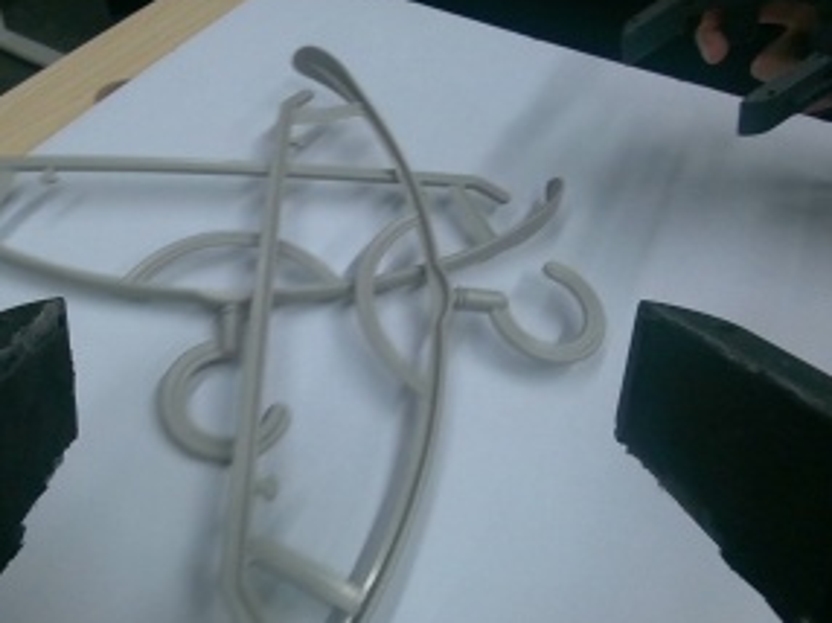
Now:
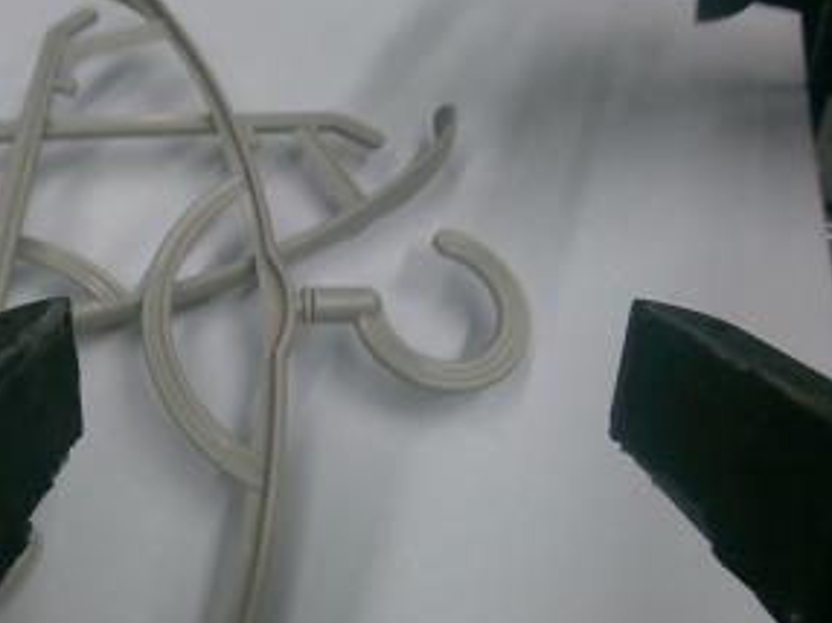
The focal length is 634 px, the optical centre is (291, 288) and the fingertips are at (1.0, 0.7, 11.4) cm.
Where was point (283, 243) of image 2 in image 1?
[444, 258]
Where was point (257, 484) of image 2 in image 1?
[428, 397]
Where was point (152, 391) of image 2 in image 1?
[361, 339]
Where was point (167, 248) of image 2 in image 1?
[369, 254]
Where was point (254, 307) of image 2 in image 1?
[422, 296]
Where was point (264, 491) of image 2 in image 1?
[433, 402]
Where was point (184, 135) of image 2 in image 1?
[369, 182]
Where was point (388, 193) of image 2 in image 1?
[512, 234]
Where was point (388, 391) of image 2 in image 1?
[508, 358]
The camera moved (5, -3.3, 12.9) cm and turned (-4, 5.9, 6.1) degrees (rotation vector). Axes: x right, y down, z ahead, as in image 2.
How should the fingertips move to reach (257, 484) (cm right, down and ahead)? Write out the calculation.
Same point in image 1: (428, 397)
Lens distortion: small
Corrected for the turn = (428, 397) rotated by (4, -5.9, -6.1) degrees = (368, 339)
Parallax in y = 339 - 484 = -145 px
Pixels from centre = 339 - 288 = 51 px
Depth = (focal length × move down - pixels from centre × move ahead) / parallax = (634 × (-3.3) - 51 × 12.9) / (-145) = (-2092.2 - 657.9) / (-145) = -2750.1 / (-145) = 19.0 cm
Right of the camera = (x - centre x) × depth / focal length = (257 - 291) × 19.0 / 634 = -1.0 cm
Down from the camera = (y - centre y) × depth / focal length = (484 - 288) × 19.0 / 634 = 5.9 cm
Offset = (right, down, depth) - fingertips = (-1.0, 5.9, 19.0) - (1.0, 0.7, 11.4) = (-2.0, 5.2, 7.6) cm
Between the fingers? no
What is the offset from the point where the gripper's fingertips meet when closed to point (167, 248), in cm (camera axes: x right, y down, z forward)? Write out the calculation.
Same point in image 1: (369, 254)
Lens distortion: small
Corrected for the turn = (369, 254) rotated by (4, -5.9, -6.1) degrees = (297, 205)
Parallax in x = 297 - 167 = 130 px
Pixels from centre = 297 - 291 = 6 px
Depth = (focal length × move right - pixels from centre × move ahead) / parallax = (634 × 5 - 6 × 12.9) / 130 = (3170 - 77.4) / 130 = 3092.6 / 130 = 23.8 cm
Right of the camera = (x - centre x) × depth / focal length = (167 - 291) × 23.8 / 634 = -4.7 cm
Down from the camera = (y - centre y) × depth / focal length = (248 - 288) × 23.8 / 634 = -1.5 cm
Offset = (right, down, depth) - fingertips = (-4.7, -1.5, 23.8) - (1.0, 0.7, 11.4) = (-5.7, -2.2, 12.4) cm
Between the fingers? no
